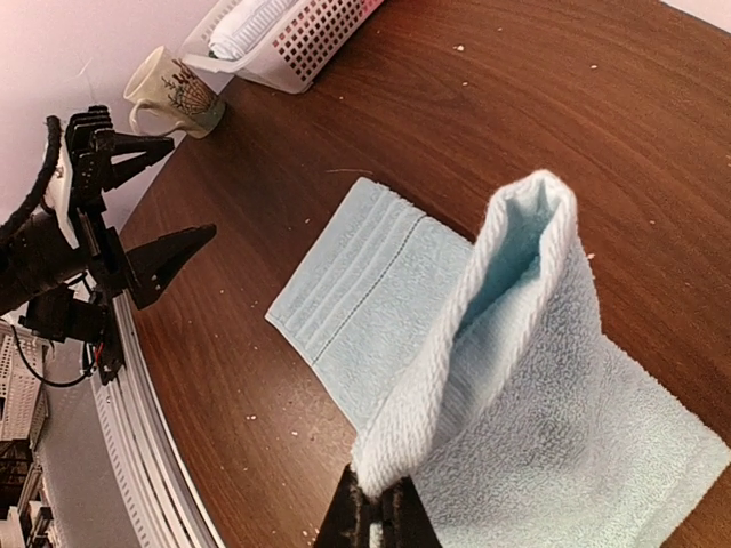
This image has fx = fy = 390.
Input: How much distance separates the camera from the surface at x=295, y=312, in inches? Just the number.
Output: 13.0
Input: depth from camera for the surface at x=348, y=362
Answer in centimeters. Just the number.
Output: 29.3
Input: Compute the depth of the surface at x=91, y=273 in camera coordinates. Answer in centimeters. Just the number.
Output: 21.9
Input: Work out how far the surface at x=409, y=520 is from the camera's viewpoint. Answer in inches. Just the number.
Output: 2.5
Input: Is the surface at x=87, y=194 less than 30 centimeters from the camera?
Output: yes
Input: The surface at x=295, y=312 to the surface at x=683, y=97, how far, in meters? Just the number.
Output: 0.382
